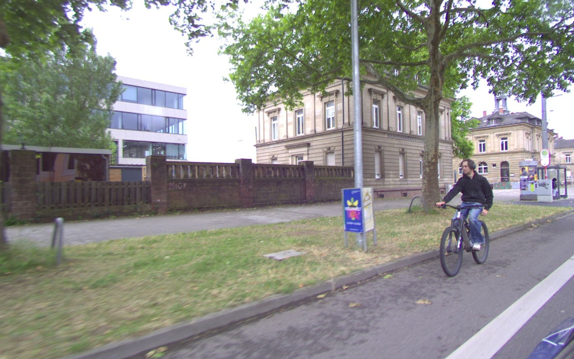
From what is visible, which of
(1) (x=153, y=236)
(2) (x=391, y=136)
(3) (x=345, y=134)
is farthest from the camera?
(2) (x=391, y=136)

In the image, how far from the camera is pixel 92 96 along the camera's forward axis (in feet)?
73.9

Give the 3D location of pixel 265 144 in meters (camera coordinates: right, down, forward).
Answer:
(-2.14, -3.33, 32.47)

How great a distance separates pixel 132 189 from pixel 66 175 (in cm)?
259

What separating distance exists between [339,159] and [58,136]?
744 inches

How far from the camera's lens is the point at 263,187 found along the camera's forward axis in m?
18.6

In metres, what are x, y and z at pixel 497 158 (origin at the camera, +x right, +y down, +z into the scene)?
(35.23, -3.41, 55.27)

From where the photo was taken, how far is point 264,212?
15.8 m

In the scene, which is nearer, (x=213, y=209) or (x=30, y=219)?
(x=30, y=219)

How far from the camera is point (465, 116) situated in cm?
4320

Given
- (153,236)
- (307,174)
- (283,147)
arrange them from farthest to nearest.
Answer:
(283,147)
(307,174)
(153,236)

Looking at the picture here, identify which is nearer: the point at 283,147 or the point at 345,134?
the point at 345,134

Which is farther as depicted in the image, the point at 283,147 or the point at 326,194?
the point at 283,147

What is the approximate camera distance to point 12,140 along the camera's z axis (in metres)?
20.4

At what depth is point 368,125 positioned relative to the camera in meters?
25.3

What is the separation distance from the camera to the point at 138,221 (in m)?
12.4

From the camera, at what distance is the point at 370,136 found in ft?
82.7

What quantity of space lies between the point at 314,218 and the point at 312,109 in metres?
16.7

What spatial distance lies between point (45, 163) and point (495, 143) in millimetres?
61717

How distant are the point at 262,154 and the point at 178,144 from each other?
22.9 meters

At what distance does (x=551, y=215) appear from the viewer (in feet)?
42.9

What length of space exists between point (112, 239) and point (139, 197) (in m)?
5.96

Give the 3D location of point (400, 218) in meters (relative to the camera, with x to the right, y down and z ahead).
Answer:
(4.19, 1.39, 12.24)
